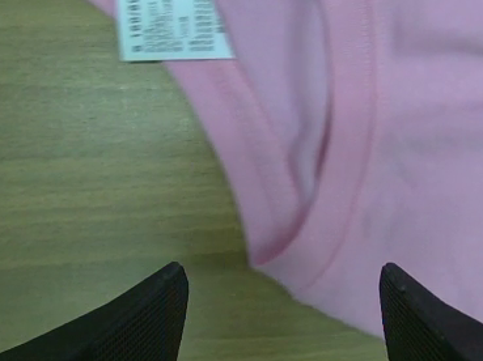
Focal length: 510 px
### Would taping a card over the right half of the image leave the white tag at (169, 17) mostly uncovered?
yes

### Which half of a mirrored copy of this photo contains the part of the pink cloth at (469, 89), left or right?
left

